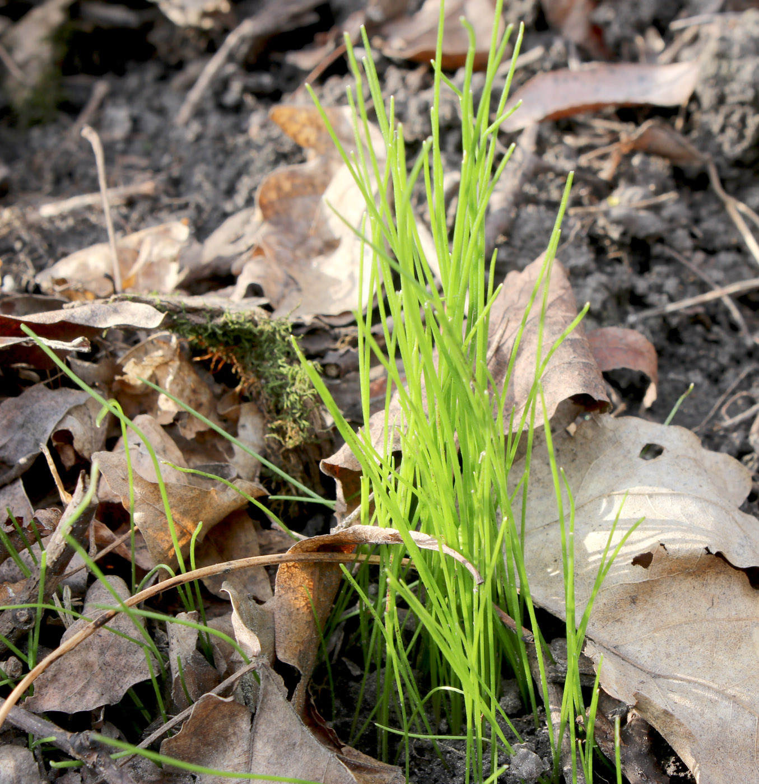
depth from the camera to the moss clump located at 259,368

255 millimeters

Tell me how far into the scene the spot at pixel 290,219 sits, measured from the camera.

311 millimeters

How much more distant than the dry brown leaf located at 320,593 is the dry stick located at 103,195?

91 millimeters

